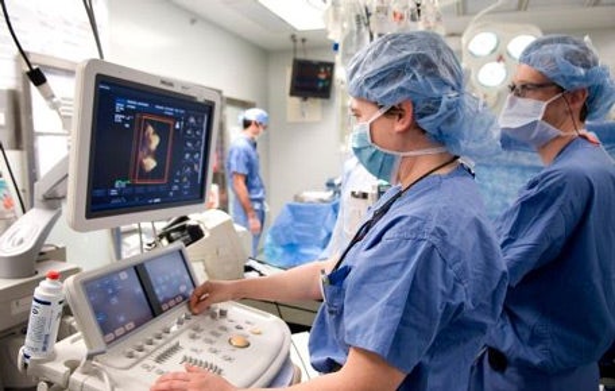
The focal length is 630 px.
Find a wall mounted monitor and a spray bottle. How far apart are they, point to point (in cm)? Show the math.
Wall mounted monitor: at (138, 147), depth ≈ 141.3 cm
Spray bottle: at (43, 318), depth ≈ 125.2 cm
Offset across the image ≈ 38.2 cm
Depth offset = 141.3 - 125.2 = 16.1 cm
Straight-line distance = sqrt(offset across the image^2 + depth offset^2) = sqrt(38.2^2 + 16.1^2) = 41.5 cm
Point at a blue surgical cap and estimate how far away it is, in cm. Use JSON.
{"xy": [425, 89], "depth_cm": 129.2}
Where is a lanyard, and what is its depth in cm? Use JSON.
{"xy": [383, 212], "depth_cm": 130.8}
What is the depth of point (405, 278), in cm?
112.4
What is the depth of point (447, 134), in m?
1.300
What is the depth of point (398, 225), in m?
1.184
